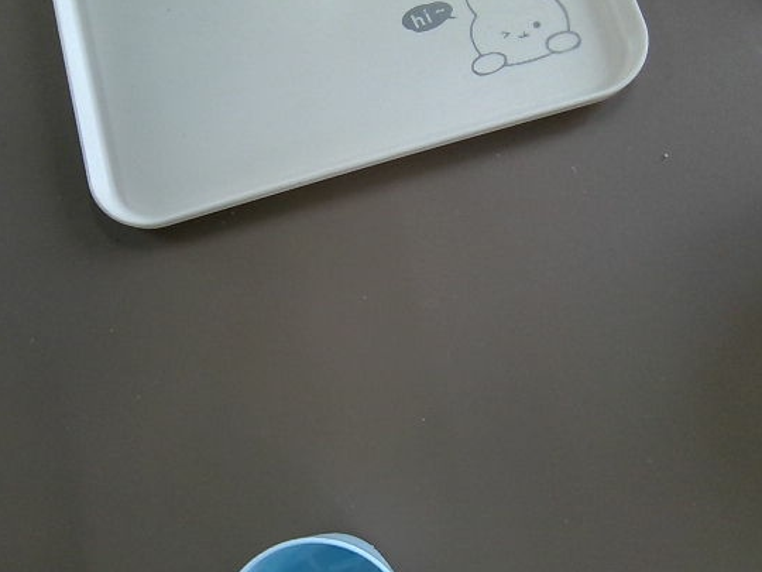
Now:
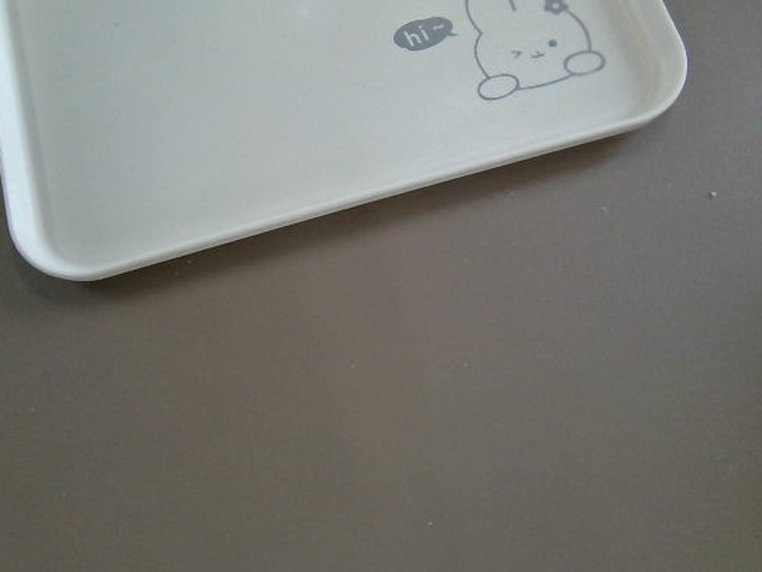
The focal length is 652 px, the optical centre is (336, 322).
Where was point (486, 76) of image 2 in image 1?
[479, 54]
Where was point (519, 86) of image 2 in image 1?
[507, 63]
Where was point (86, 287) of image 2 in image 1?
[152, 234]
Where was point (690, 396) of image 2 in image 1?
[636, 321]
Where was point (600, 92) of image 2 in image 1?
[575, 68]
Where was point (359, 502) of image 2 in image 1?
[369, 402]
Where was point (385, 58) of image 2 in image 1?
[394, 39]
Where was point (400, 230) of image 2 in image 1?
[404, 186]
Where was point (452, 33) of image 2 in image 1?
[451, 16]
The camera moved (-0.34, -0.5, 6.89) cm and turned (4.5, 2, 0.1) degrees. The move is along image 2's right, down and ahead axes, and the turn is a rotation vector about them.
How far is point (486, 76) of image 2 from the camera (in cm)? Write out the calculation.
In image 1: (479, 54)
Lens distortion: small
Corrected for the turn = (479, 54) rotated by (-4.5, -2, -0.1) degrees = (451, 113)
Shift in y = 113 − 76 = 37 px
Pixels from centre = 113 − 322 = -209 px
Depth = (focal length × move down − pixels from centre × move ahead) ÷ shift = (652 × (-0.5) − (-209) × 6.89) ÷ 37 = (-326 − (-1440.01)) ÷ 37 = 1114.01 ÷ 37 = 30.1 cm
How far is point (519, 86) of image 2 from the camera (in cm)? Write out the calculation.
In image 1: (507, 63)
Lens distortion: small
Corrected for the turn = (507, 63) rotated by (-4.5, -2, -0.1) degrees = (478, 122)
Shift in x = 478 − 519 = -41 px
Pixels from centre = 478 − 336 = 142 px
Depth = (focal length × move right − pixels from centre × move ahead) ÷ shift = (652 × (-0.34) − 142 × 6.89) ÷ (-41) = (-221.68 − 978.38) ÷ (-41) = -1200.06 ÷ (-41) = 29.3 cm
